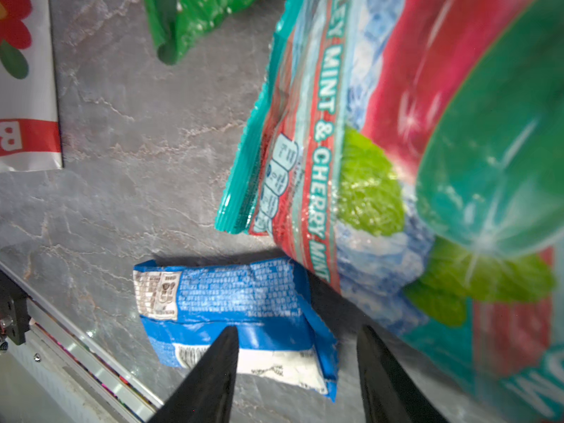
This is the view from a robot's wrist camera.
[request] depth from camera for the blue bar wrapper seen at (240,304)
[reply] About 111 millimetres
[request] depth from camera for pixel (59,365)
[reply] About 273 millimetres
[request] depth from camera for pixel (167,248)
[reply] About 153 millimetres
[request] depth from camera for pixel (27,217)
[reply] About 233 millimetres
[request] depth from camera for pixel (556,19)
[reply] About 36 millimetres
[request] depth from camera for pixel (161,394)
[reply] About 195 millimetres
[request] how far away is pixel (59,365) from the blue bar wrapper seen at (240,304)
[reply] About 291 millimetres
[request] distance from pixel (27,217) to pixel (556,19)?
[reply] About 342 millimetres
